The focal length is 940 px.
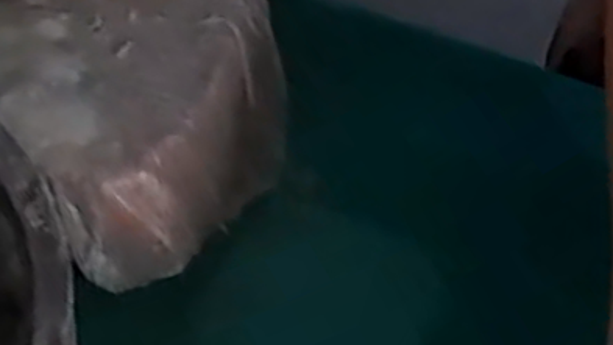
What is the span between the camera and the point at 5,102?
1.045ft

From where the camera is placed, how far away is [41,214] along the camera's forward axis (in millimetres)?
270

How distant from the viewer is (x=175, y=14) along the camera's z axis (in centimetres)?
34.3

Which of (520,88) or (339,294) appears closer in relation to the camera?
(339,294)

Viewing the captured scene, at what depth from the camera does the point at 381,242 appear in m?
0.35

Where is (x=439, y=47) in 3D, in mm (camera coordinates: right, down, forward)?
(61, -57, 427)

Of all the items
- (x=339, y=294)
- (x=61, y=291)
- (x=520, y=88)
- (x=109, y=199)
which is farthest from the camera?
(x=520, y=88)

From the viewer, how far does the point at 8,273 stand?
29.9 centimetres

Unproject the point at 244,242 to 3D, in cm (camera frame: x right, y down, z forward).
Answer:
(-2.3, 2.6, 34.8)

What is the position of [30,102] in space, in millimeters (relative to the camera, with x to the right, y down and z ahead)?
(-94, -24, 319)

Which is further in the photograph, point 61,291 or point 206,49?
point 206,49

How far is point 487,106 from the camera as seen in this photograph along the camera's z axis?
39.8cm

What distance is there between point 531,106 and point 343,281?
11.8 centimetres

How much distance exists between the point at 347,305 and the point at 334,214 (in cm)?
4.0

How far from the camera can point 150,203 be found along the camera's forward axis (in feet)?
1.01

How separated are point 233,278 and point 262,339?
2.5 centimetres

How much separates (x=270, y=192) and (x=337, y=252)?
36 millimetres

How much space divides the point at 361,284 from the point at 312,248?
2.3 centimetres

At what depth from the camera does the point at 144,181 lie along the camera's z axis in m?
0.30

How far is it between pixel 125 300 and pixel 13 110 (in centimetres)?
7.6

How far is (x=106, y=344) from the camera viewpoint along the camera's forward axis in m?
0.32

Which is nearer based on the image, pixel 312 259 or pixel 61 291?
pixel 61 291

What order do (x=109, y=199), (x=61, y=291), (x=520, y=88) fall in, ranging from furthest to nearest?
(x=520, y=88) → (x=109, y=199) → (x=61, y=291)
